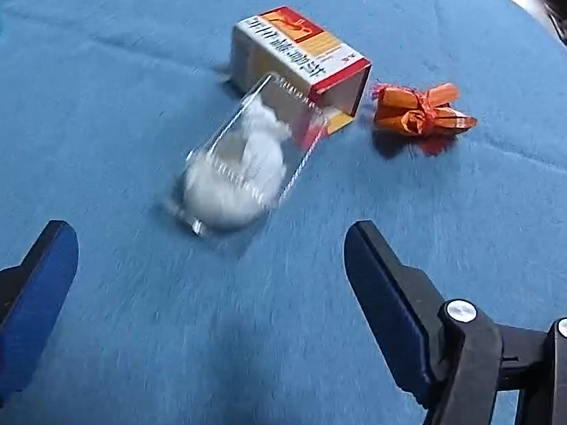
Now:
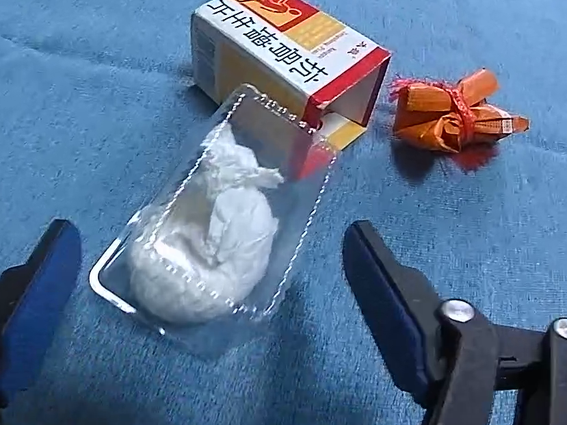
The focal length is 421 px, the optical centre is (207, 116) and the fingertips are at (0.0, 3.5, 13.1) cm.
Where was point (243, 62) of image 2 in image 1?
[269, 60]
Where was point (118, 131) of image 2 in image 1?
[168, 110]
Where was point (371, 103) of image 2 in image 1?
[358, 100]
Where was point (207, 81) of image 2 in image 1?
[240, 75]
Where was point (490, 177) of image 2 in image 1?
[447, 162]
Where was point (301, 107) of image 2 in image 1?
[306, 90]
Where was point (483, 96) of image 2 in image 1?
[445, 101]
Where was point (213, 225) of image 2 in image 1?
[245, 153]
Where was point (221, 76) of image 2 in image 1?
[252, 70]
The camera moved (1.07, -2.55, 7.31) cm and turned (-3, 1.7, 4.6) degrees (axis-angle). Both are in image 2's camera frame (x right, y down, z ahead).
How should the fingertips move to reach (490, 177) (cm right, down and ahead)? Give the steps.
Same point in image 1: (447, 162)
Lens distortion: too large to triangulate
Depth by eye: about 17.3 cm
Right of the camera: about 14.0 cm
Down from the camera: about 3.0 cm
Offset = (right, down, depth) - fingertips = (14.0, 3.0, 17.3) - (0.0, 3.5, 13.1) = (14.0, -0.5, 4.2) cm
Between the fingers? no
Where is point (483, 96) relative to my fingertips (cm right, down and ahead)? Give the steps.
Same point in image 1: (445, 101)
Lens distortion: too large to triangulate
Depth by eye: about 18.0 cm
Right of the camera: about 13.9 cm
Down from the camera: about -1.0 cm
Offset = (right, down, depth) - fingertips = (13.9, -1.0, 18.0) - (0.0, 3.5, 13.1) = (13.9, -4.5, 4.9) cm
Between the fingers? no
